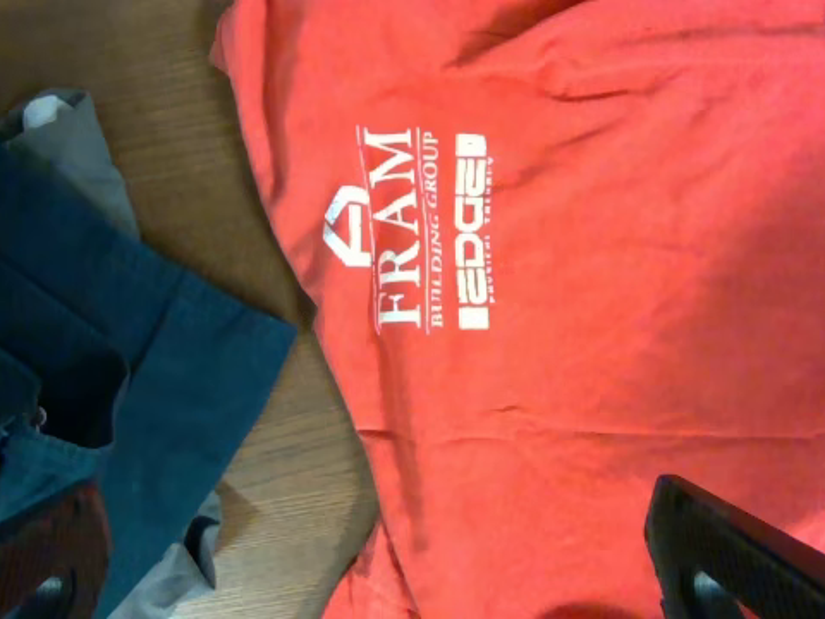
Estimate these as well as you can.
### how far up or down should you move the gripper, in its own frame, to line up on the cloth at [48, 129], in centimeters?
The up/down move of the end effector in its own frame that lines it up with the cloth at [48, 129] is 3.3 cm up.

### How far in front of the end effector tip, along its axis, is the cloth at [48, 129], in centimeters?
Roughly 20.6 cm ahead of the tips.

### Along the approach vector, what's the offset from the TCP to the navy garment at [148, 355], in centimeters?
About 14.4 cm.

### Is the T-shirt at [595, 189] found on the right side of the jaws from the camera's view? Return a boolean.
true

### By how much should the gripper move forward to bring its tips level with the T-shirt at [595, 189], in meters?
About 0.209 m, forward only.

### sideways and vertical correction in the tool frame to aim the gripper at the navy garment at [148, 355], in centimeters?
Shift 10.3 cm to the left and 5.5 cm down.

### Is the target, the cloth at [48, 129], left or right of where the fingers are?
The cloth at [48, 129]? left.

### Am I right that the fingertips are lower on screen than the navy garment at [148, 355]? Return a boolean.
True.

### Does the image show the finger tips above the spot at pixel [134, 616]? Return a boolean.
True.

